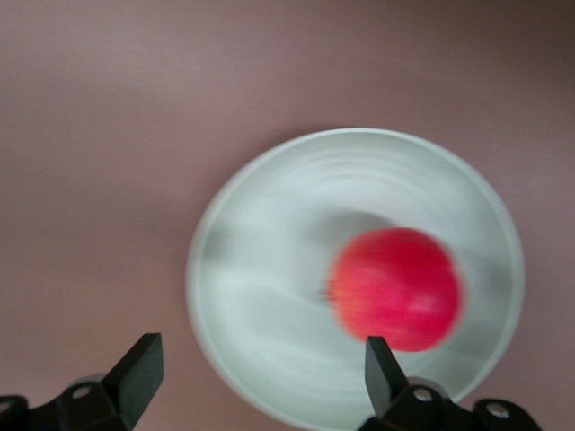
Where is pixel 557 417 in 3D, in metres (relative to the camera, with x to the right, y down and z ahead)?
(0.213, 0.160, 0.276)

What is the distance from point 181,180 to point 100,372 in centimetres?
18.3

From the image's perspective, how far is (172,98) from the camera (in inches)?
9.67

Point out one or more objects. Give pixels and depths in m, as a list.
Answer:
- red fruit (397,287): 0.195 m
- green plate (260,268): 0.260 m

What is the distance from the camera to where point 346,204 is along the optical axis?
0.25 metres

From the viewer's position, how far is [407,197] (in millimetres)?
242

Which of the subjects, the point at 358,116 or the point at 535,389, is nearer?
the point at 358,116

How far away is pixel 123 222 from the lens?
267mm

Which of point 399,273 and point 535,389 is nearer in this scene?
point 399,273

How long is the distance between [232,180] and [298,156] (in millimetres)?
54

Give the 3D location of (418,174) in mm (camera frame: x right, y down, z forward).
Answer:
(86, -28, 233)

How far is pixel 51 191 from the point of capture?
0.27 metres

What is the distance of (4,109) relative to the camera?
0.837ft

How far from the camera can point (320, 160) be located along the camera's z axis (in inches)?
9.36

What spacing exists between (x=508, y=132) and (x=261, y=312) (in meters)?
0.22

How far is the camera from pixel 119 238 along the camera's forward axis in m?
0.27

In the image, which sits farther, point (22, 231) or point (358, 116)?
point (22, 231)

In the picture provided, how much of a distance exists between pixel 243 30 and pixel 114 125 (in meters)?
0.12
